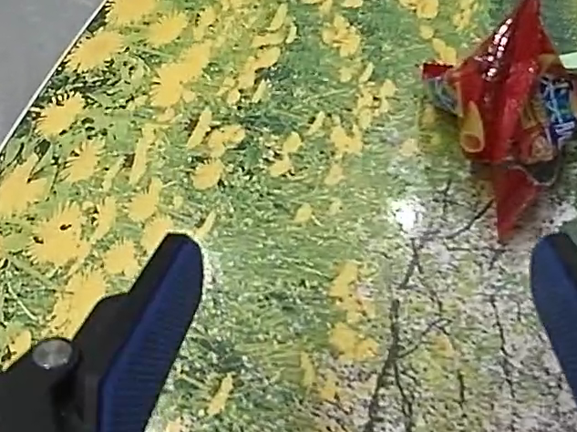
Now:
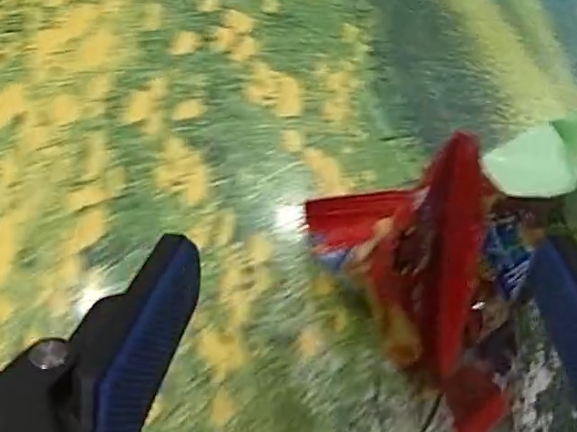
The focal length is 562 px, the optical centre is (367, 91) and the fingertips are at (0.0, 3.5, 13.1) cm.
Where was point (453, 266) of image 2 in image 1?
[514, 82]
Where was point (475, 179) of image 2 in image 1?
[537, 25]
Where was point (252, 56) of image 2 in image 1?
out of view
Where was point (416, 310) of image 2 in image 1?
[484, 110]
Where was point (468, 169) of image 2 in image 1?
[531, 19]
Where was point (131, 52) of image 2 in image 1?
out of view
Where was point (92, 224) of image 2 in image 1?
[268, 56]
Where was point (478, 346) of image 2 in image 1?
[525, 165]
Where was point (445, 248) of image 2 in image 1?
[511, 68]
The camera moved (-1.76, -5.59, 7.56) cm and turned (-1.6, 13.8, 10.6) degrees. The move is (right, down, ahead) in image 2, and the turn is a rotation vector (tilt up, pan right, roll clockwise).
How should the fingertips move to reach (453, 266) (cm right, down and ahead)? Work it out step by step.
Match in image 1: (514, 82)
Lens distortion: small
With the camera's turn undone = (514, 82) rotated by (1.6, -13.8, -10.6) degrees = (371, 53)
Shift in y = 53 - 266 = -213 px
Pixels from centre = 53 - 91 = -38 px
Depth = (focal length * move down - pixels from centre * move ahead) / shift = (562 * (-5.59) - (-38) * 7.56) / (-213) = (-3141.58 - (-287.28)) / (-213) = -2854.3 / (-213) = 13.4 cm
Right of the camera ~ 2.1 cm
Down from the camera ~ 4.4 cm
From the fingertips = (right, down, depth) - fingertips = (2.1, 4.4, 13.4) - (0.0, 3.5, 13.1) = (2.1, 0.9, 0.3) cm
If I closed now, would that point be between the fingertips? maybe
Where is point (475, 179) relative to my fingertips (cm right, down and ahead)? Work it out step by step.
Match in image 1: (537, 25)
Lens distortion: small
With the camera's turn undone = (537, 25) rotated by (1.6, -13.8, -10.6) degrees = (382, -5)
Shift in y = -5 - 179 = -184 px
Pixels from centre = -5 - 91 = -96 px
Depth = (focal length * move down - pixels from centre * move ahead) / shift = (562 * (-5.59) - (-96) * 7.56) / (-184) = (-3141.58 - (-725.76)) / (-184) = -2415.82 / (-184) = 13.1 cm
Right of the camera = (x - centre x) * depth / focal length = (475 - 367) * 13.1 / 562 = 2.5 cm
Down from the camera = (y - centre y) * depth / focal length = (179 - 91) * 13.1 / 562 = 2.1 cm
From the fingertips = (right, down, depth) - fingertips = (2.5, 2.1, 13.1) - (0.0, 3.5, 13.1) = (2.5, -1.4, 0.0) cm
If I closed now, would that point be between the fingertips? maybe
